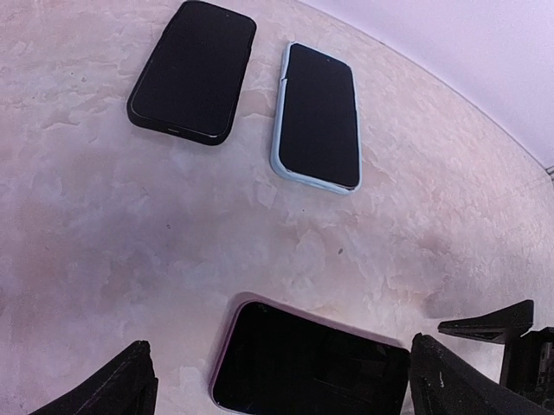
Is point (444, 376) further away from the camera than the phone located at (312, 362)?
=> no
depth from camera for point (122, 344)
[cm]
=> 14.5 centimetres
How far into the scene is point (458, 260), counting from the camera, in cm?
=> 27.9 centimetres
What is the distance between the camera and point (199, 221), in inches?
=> 7.4 inches
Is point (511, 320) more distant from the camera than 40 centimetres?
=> no
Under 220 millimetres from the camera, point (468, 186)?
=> no
